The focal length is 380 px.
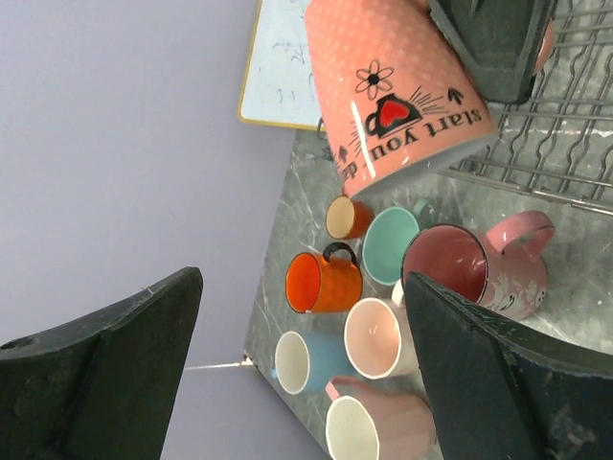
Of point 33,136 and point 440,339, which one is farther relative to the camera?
point 33,136

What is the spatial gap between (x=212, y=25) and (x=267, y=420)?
2.321ft

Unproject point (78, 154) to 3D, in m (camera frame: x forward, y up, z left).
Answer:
(0.588, 0.123, 0.360)

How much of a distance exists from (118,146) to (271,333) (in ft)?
1.46

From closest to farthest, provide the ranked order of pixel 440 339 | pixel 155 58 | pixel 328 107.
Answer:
pixel 440 339 < pixel 328 107 < pixel 155 58

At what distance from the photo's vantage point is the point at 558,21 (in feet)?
1.26

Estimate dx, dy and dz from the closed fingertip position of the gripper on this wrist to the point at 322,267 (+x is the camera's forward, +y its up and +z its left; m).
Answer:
(0.371, -0.030, -0.022)

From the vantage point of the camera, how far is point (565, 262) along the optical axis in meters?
0.35

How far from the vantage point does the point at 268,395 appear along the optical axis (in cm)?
75.3

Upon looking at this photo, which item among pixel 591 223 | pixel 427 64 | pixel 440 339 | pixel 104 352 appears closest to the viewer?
pixel 104 352

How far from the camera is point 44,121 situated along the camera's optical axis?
554 mm

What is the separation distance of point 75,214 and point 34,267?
10.5cm

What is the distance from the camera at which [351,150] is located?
0.16 meters

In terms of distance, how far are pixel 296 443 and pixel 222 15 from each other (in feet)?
2.46

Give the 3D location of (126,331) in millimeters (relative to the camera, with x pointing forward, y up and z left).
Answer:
(89, -24, 43)

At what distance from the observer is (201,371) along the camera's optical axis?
0.79 m

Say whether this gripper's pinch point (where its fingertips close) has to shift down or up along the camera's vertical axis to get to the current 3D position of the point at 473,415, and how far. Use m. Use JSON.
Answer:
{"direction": "down", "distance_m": 0.026}

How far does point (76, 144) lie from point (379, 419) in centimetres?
58.2

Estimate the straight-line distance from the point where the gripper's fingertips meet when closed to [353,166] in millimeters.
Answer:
51

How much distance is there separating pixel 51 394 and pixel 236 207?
0.70 m

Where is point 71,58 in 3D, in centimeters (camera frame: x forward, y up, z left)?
(55.2, 25.8, 34.9)

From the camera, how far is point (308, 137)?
737 mm

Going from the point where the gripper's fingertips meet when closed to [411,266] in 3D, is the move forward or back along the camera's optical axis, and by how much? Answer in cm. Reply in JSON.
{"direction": "forward", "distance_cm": 21.3}

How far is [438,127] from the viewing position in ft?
0.46

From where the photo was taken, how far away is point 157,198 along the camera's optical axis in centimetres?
67.1

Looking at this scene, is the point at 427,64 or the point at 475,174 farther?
the point at 475,174

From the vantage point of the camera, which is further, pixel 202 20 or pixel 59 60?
pixel 202 20
